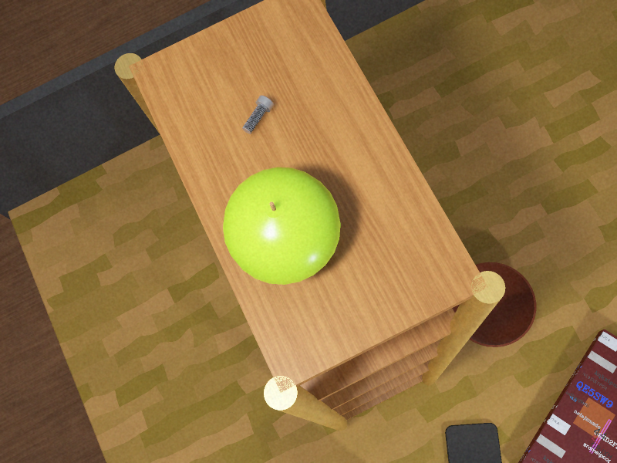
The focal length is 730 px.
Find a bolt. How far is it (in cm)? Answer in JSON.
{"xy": [257, 113], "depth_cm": 51.7}
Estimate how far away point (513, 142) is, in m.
1.21
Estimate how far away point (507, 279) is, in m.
1.12
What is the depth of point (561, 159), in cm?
119.0
